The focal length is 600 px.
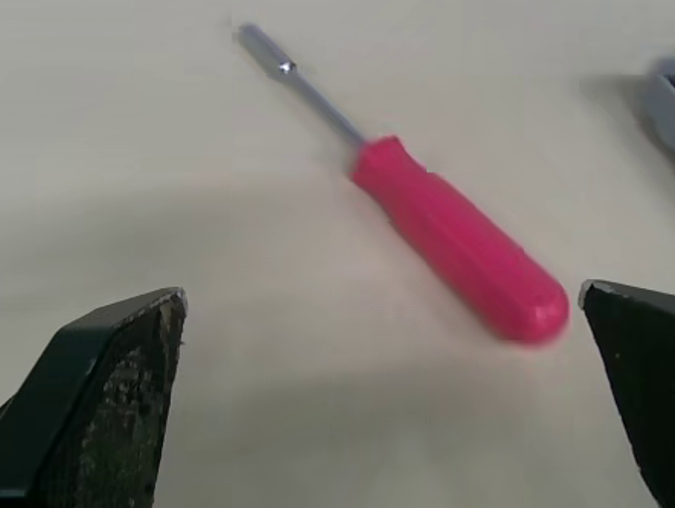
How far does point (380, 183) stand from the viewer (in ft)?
0.598

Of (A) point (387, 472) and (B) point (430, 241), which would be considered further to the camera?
(B) point (430, 241)

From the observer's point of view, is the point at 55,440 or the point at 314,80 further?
the point at 314,80

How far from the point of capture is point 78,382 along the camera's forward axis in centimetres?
6.4

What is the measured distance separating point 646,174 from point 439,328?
0.117 metres

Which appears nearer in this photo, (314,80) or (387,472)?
(387,472)

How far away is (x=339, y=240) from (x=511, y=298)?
50mm

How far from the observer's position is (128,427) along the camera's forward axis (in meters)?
0.075

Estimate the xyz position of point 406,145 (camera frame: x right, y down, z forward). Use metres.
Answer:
(0.023, -0.036, 0.199)

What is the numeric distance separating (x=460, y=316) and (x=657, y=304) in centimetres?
8.4

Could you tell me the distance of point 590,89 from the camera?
0.247 meters

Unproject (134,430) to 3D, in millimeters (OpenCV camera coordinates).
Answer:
(-26, 23, 77)

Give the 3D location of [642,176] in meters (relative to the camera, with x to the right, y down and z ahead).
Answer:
(0.112, -0.028, 0.219)

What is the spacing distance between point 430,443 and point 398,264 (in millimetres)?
55

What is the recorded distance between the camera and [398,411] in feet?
0.458

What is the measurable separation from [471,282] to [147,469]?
108mm

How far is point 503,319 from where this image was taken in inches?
6.31

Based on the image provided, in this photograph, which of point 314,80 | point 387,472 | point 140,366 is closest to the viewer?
point 140,366

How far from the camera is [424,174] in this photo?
0.183m

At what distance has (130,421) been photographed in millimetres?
76

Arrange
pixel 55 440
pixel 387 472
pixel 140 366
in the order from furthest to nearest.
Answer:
pixel 387 472 > pixel 140 366 > pixel 55 440

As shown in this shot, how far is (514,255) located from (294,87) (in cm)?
9.7

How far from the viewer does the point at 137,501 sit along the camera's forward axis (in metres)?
0.077
